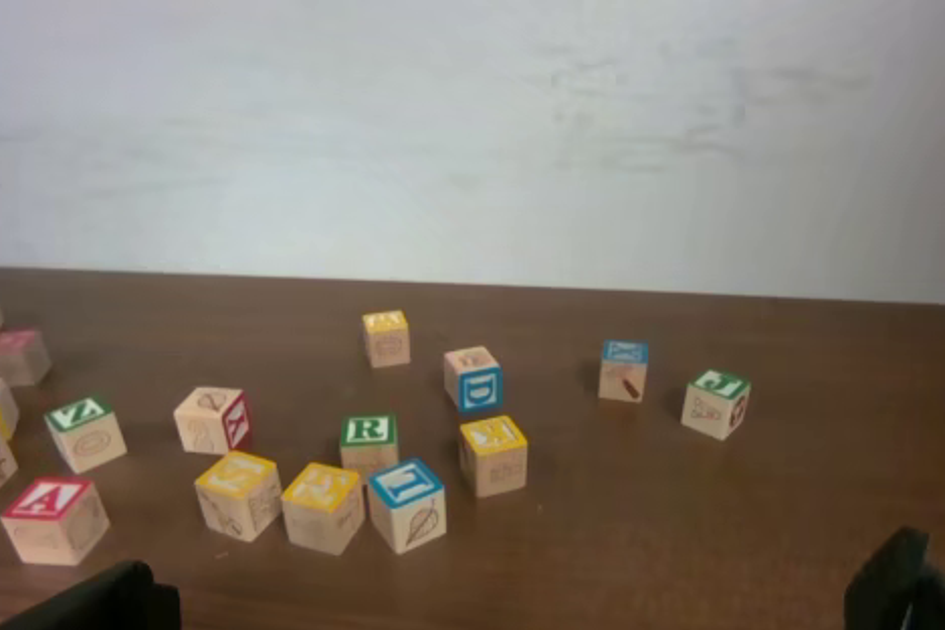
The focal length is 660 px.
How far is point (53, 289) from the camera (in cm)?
63.7
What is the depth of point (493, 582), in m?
0.319
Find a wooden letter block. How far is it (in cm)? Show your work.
Position in the image: (322, 495)
Edge pixels: (282, 498), (365, 519)
Span in pixels = √((365 - 282)² + (519 - 498)²) = 86 px
True span ≈ 4.4 cm
Depth = focal length · true span / span in pixels = 660 · 4.4 / 86 = 33.8 cm
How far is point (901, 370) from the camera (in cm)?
50.6
